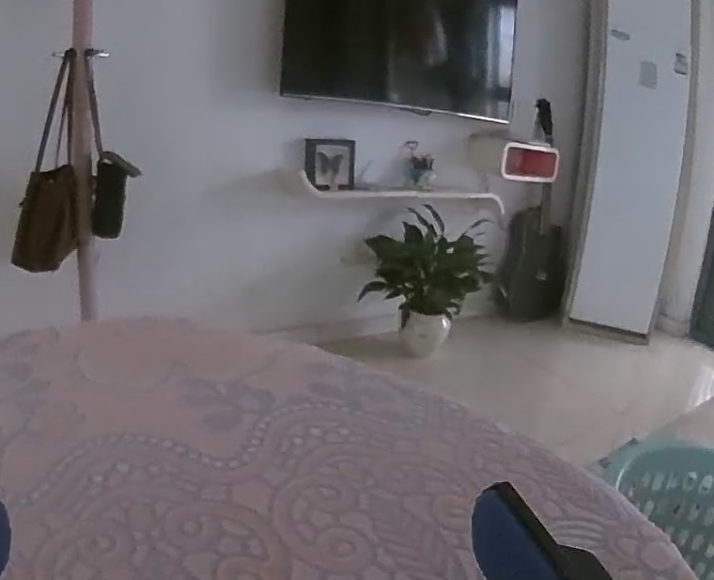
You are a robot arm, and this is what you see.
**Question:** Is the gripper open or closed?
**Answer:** It looks open.

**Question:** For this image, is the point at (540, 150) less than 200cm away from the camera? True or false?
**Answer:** False

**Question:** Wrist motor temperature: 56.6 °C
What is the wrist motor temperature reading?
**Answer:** 56.6 °C

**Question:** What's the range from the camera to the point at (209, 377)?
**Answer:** 34cm

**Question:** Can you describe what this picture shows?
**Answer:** A room with a wall-mounted TV above a white shelf, a leafy potted plant on the floor, bags hanging from a pole on the left, and a patterned pink cloth surface in the foreground.

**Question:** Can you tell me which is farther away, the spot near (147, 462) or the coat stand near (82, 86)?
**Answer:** The coat stand

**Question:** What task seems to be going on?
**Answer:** No clear task can be made out, as the gripper is just held open over a patterned pink cloth with nothing between its jaws.

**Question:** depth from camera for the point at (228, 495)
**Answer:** 25cm

